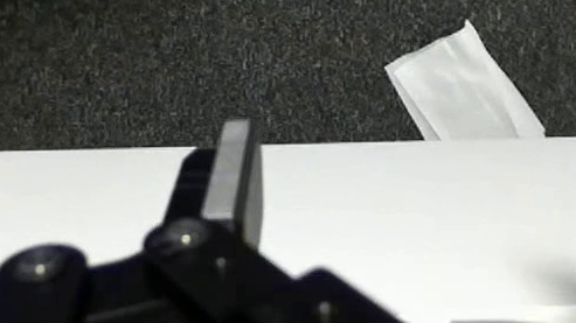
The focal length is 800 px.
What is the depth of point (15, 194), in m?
0.29
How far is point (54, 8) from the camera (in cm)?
100.1
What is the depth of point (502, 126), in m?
1.07
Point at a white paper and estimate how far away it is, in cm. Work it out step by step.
Pixel: (462, 98)
Edge pixels: (418, 129), (506, 76)
Apparent size = √((506 − 418)² + (129 − 76)²) = 103 px
Actual size ≈ 13.7 cm
Depth = focal length × actual size ÷ apparent size = 800 × 13.7 ÷ 103 = 106.4 cm
